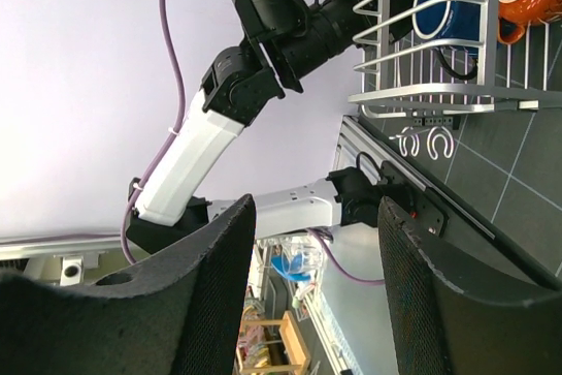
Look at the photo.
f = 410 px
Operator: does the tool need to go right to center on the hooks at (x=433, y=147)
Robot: Yes.
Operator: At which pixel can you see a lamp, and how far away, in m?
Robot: Not visible.
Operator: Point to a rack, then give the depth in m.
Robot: (x=477, y=92), 0.270 metres
